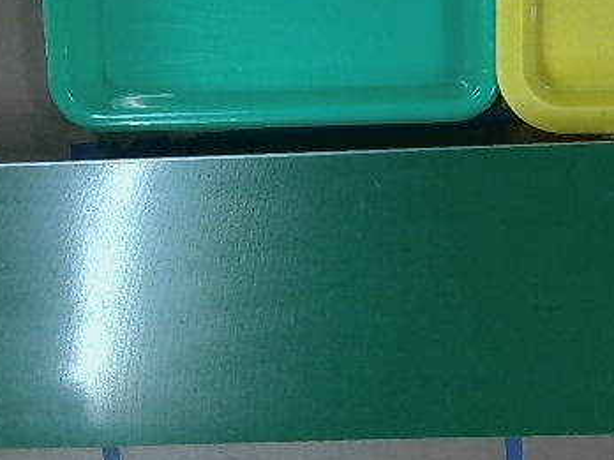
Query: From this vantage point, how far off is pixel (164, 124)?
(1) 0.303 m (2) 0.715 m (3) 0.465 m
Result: (3)
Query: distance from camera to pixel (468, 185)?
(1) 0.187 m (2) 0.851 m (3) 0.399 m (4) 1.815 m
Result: (3)
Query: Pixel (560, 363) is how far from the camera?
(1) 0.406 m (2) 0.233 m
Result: (1)
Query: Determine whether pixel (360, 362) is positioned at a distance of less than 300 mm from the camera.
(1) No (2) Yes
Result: (1)
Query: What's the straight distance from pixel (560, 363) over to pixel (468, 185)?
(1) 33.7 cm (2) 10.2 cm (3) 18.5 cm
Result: (2)
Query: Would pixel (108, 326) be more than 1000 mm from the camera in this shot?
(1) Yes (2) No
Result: (2)
